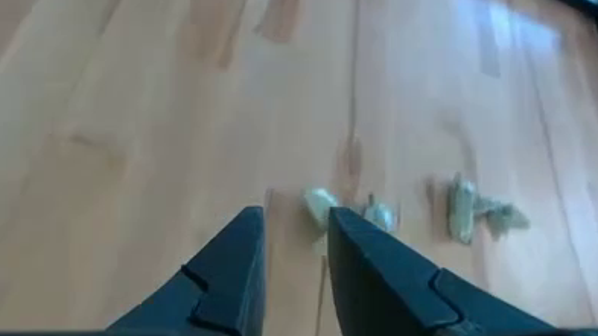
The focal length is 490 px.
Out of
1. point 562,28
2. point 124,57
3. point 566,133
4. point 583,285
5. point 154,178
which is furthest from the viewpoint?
point 562,28

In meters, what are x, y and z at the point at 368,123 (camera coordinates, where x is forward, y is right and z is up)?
(0.387, 0.053, 0.034)

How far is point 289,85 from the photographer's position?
14.47 inches

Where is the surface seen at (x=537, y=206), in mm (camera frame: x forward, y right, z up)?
(432, 199, -31)

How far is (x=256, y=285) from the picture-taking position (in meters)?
0.074

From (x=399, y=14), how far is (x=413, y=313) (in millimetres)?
449

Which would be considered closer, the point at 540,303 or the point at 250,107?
the point at 250,107

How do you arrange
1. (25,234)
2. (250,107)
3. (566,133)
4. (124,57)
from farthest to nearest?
(566,133) → (250,107) → (124,57) → (25,234)

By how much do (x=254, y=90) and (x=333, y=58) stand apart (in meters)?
0.087

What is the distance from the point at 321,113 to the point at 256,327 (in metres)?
0.300

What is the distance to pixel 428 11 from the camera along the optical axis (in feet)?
1.649

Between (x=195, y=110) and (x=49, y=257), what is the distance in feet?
0.421

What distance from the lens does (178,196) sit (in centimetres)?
28.6

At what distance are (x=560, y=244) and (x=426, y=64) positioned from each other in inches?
7.35

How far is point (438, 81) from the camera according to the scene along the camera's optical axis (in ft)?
1.488

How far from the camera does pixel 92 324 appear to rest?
234mm

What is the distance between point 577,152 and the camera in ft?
1.634

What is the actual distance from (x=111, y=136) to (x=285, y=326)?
0.486 feet

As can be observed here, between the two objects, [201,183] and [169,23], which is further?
[169,23]

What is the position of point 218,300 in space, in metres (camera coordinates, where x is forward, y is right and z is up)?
(0.066, -0.011, -0.018)

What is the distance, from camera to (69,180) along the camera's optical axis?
0.261 meters

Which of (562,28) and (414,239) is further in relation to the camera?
(562,28)

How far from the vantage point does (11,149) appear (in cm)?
25.3
